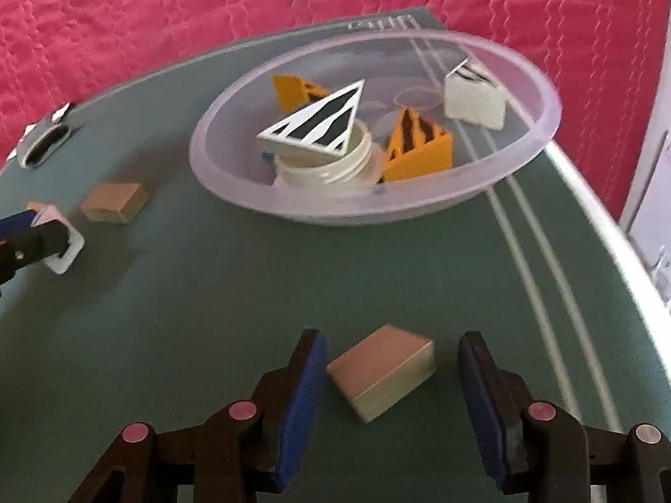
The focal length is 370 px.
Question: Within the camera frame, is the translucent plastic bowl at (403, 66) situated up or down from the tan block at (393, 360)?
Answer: up

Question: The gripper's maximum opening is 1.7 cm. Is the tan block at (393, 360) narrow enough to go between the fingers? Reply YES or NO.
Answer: NO.

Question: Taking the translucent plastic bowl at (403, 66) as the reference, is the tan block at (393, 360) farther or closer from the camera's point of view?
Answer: closer

